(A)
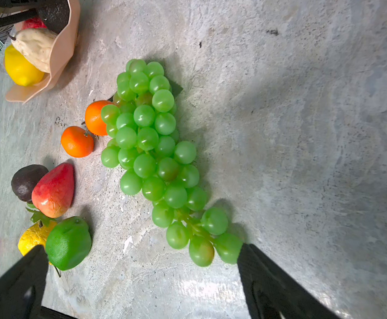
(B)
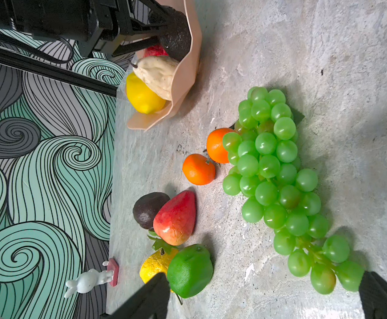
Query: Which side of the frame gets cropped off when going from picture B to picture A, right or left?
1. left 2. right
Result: 1
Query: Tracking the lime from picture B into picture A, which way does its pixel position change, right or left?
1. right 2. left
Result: 2
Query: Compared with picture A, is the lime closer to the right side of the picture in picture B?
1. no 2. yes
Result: 2
